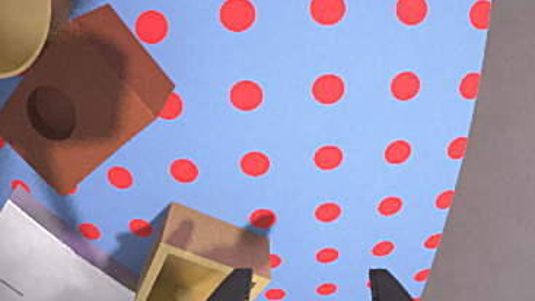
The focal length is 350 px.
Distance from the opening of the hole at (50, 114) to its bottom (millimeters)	10 millimeters
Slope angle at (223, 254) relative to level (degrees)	89 degrees
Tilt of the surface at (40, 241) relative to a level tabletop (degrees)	0 degrees
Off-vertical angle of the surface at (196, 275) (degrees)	90 degrees
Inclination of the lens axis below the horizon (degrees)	59 degrees
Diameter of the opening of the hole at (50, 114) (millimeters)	32 millimeters
